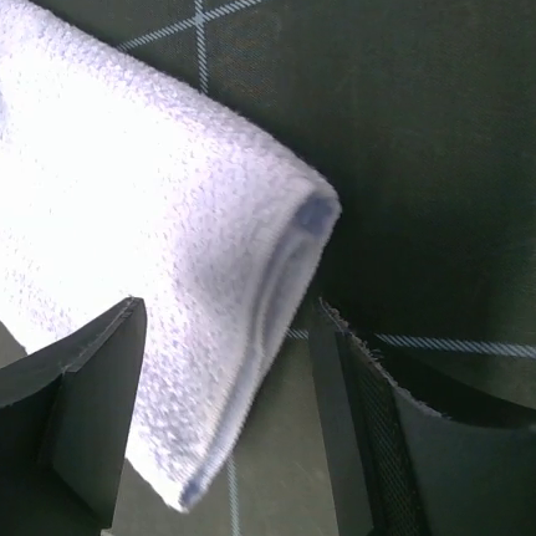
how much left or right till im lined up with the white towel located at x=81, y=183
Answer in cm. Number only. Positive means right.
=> -5.7
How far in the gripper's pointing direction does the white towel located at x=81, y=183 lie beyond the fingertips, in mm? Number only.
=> 60
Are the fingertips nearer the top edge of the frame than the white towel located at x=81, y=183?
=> no
